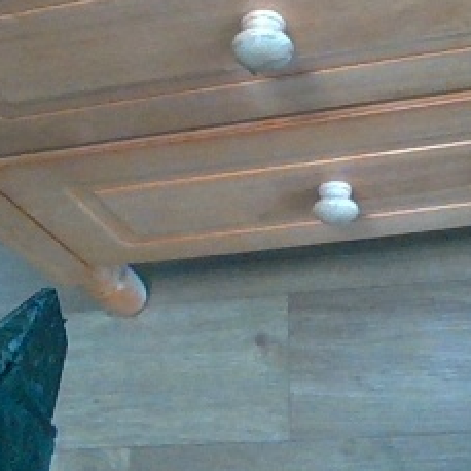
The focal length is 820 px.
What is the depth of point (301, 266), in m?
0.63
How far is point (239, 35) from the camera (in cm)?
32.1
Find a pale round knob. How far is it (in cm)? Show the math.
Pixel: (262, 48)
Edges: (263, 11), (263, 73)
Size in the image = 73 - 11 = 62 px
Actual size ≈ 2.5 cm
Distance from the camera = focal length × actual size / size in the image = 820 × 2.5 / 62 = 33.1 cm
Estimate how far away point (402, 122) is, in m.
0.40
